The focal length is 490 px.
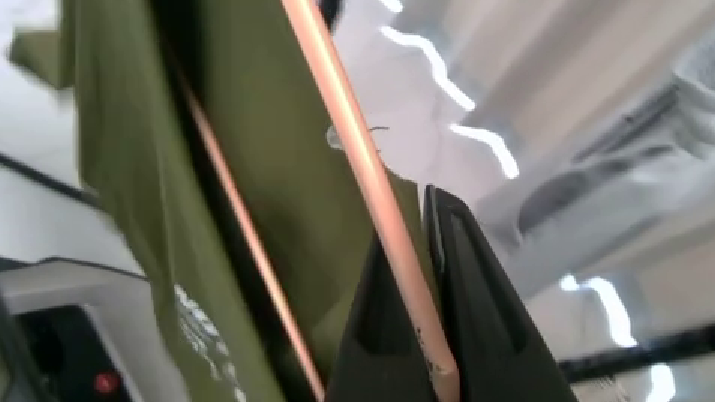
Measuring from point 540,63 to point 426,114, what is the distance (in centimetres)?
37.7

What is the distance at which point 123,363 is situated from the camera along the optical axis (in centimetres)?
74.6

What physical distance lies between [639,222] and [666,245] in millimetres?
961

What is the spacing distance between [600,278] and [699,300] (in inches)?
9.94

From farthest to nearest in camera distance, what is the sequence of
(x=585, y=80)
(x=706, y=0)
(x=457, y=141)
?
(x=457, y=141)
(x=585, y=80)
(x=706, y=0)

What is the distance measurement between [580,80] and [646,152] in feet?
3.041

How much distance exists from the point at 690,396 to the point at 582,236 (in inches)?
49.60

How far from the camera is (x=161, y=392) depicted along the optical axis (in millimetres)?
747

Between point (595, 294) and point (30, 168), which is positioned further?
point (595, 294)

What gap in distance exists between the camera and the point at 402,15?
63.39 inches

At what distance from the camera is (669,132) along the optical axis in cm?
40.9

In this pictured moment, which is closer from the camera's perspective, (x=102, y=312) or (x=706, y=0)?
(x=102, y=312)

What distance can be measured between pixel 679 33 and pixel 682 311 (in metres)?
0.741

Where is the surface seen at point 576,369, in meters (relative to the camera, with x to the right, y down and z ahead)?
(0.305, 0.235, 0.650)

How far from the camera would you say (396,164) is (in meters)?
1.420

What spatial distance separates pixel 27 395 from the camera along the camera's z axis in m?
0.341

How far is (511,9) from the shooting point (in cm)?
133.2

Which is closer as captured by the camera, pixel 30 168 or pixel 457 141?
pixel 30 168

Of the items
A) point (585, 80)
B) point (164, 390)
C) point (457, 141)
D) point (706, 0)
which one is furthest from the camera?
point (457, 141)

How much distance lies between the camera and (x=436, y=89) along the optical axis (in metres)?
1.602

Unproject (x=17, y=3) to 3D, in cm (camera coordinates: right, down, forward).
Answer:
(-83.5, -48.3, 123.3)

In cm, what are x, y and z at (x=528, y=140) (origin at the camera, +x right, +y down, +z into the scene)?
(52.3, -18.6, 146.2)

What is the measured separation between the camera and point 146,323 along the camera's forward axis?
0.790 m
